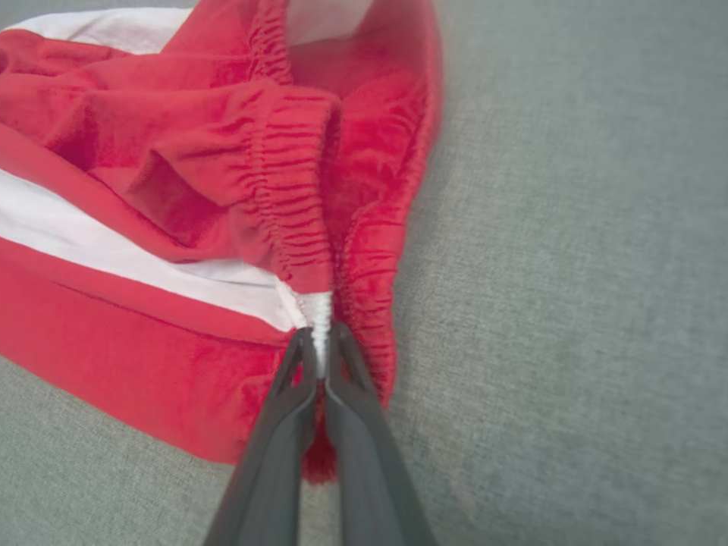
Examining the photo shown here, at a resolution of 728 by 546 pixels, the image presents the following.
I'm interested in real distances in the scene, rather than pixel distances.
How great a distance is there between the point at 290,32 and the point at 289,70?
2.6 centimetres

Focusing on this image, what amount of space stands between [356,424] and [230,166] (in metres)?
0.07

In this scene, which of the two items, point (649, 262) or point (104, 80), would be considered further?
point (104, 80)

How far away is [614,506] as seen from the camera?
0.294 ft

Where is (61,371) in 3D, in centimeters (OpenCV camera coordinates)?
(-11.4, 3.8, 12.8)

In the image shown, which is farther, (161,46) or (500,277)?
(161,46)

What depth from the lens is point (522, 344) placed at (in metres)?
0.10

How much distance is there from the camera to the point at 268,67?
12.4 cm

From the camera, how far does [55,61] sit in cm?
16.5

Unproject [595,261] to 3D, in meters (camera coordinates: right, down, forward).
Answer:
(0.063, -0.003, 0.110)

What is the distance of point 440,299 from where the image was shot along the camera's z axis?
11.3cm

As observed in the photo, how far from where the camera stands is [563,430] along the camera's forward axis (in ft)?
0.32

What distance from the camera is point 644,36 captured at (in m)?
0.14

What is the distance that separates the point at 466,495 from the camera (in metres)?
0.10

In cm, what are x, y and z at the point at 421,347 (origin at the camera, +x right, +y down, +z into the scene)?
(1.6, 2.1, 11.0)

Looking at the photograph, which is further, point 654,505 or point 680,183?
point 680,183

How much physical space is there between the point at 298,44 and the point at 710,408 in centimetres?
16.7

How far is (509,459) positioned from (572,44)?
5.51 inches

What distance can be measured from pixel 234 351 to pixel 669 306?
11.8 centimetres

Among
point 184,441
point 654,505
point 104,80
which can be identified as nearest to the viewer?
point 654,505

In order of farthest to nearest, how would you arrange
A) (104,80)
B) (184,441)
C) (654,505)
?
(104,80), (184,441), (654,505)

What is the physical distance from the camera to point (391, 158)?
0.12 meters

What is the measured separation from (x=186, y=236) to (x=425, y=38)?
4.11 inches
